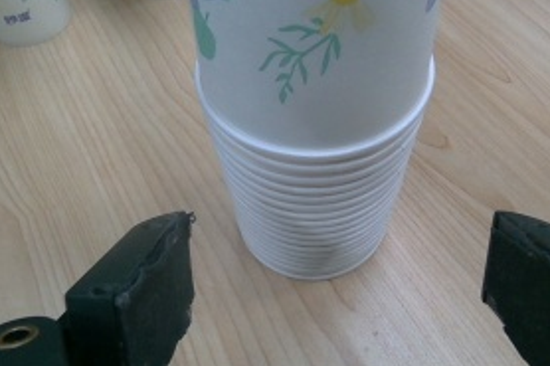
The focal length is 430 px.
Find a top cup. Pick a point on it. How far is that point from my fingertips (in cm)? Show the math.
Where the fingertips would meet: pixel (337, 240), depth ≈ 11.2 cm
Top cup: pixel (315, 44), depth ≈ 8.9 cm
Forward = object depth - fingertip depth = 8.9 - 11.2 = -2.3 cm
Right of the fingertips ≈ -0.6 cm
Down from the fingertips ≈ -4.2 cm
Straight-line distance = √(forward² + right² + down²) = √((-2.3)² + (-0.6)² + (-4.2)²) = 4.8 cm
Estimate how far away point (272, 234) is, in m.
0.16
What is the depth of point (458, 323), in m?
0.19
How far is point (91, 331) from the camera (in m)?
0.07
